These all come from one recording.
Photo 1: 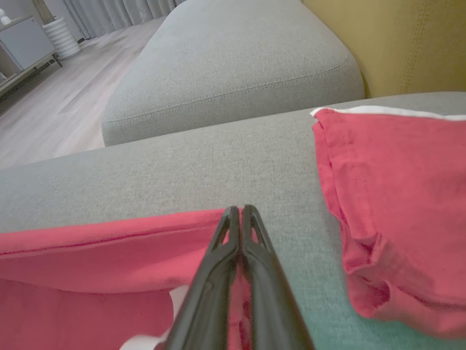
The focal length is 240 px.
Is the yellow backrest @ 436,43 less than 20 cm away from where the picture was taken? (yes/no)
no
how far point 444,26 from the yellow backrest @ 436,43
That's roughly 2.1 cm.
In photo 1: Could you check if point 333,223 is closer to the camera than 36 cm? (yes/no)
yes
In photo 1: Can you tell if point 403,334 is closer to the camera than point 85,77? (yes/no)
yes
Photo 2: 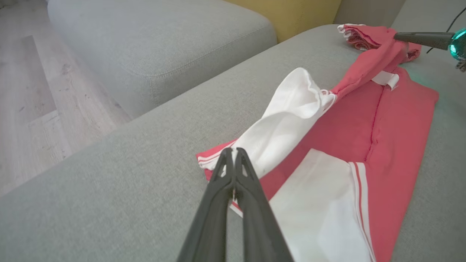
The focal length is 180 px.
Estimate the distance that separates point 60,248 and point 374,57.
That's roughly 47.4 cm.
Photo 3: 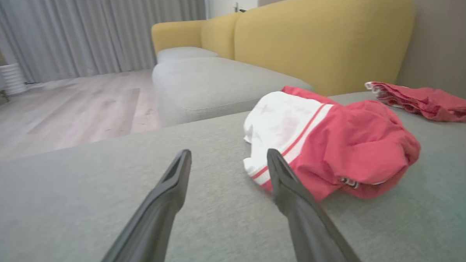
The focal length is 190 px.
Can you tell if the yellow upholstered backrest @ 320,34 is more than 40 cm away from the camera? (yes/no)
yes
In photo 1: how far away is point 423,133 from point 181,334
About 19.3 cm, straight-line.
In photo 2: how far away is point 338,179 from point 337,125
That's roughly 9.0 cm.
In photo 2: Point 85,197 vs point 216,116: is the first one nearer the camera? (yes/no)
yes
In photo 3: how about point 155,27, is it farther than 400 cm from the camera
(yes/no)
no
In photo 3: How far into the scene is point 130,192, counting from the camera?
Looks like 20.9 cm.
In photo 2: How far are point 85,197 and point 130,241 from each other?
roughly 8.8 cm
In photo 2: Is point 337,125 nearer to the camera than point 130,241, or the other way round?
Point 130,241, it seems.
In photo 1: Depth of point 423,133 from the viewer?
That's 16.3 cm.
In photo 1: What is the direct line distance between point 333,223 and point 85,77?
I'd say 249.7 cm.
